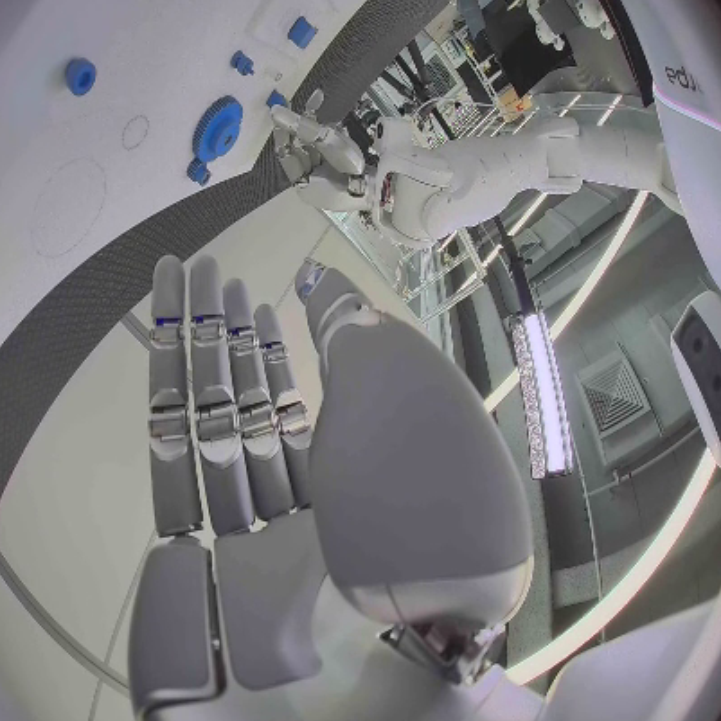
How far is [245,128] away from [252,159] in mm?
93

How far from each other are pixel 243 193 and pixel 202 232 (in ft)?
0.356

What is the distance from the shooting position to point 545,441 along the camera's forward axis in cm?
51.7

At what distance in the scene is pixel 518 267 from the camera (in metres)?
0.679

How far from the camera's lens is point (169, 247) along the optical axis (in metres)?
0.270

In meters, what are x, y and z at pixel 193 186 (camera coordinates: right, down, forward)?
(-0.199, -0.172, 0.222)

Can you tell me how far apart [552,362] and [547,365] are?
0.017 meters

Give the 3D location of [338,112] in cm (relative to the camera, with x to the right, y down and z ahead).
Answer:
(-4.4, -51.2, 50.1)

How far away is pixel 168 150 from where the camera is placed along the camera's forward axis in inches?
5.53

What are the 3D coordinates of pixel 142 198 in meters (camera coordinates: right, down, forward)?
(-0.200, -0.124, 0.150)

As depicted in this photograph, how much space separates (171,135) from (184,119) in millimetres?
16

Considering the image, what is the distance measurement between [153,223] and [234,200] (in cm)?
22.2

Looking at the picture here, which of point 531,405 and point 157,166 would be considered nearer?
point 157,166

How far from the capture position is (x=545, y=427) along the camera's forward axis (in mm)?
528

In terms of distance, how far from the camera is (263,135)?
0.288 m

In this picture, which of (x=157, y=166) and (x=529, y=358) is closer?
(x=157, y=166)

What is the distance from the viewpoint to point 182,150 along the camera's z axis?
0.519 ft

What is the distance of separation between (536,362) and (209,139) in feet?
2.558

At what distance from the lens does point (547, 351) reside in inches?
22.29

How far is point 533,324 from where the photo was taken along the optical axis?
0.610m
